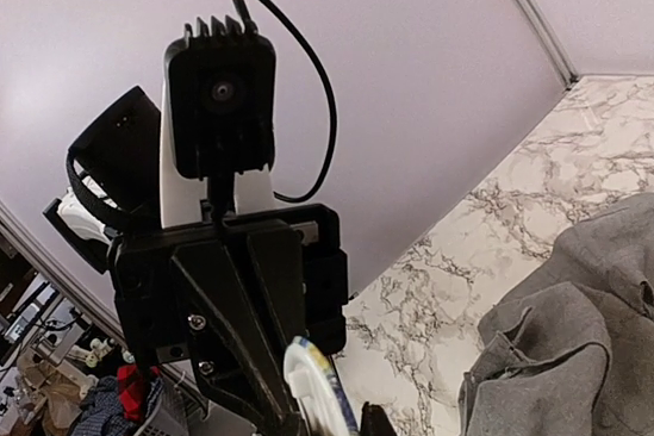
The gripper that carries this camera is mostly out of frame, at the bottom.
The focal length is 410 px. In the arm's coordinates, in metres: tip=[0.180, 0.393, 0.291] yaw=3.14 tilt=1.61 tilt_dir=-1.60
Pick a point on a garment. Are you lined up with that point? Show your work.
Garment: at (589, 396)
Going straight down, the gripper lands at: (328, 427)
Offset right in the image ≈ 0.064 m
Offset up in the image ≈ 0.070 m
Image right, in the arm's axes = (cos(yaw), sin(yaw)) = (cos(3.14), sin(3.14)) = (-1.000, 0.002)
Image up, in the arm's axes = (-sin(yaw), cos(yaw)) = (-0.002, -1.000)
Move = offset right × image right + offset up × image up = 0.064 × (-1.000, 0.002) + 0.070 × (-0.002, -1.000) = (-0.064, -0.070) m
New position = tip + move = (0.180, 0.393) + (-0.064, -0.070) = (0.116, 0.323) m
Distance to move = √((-0.064)² + (-0.070)²) = 0.095 m
Lined up (within 0.02 m)? 0.095 ≥ 0.02, so no
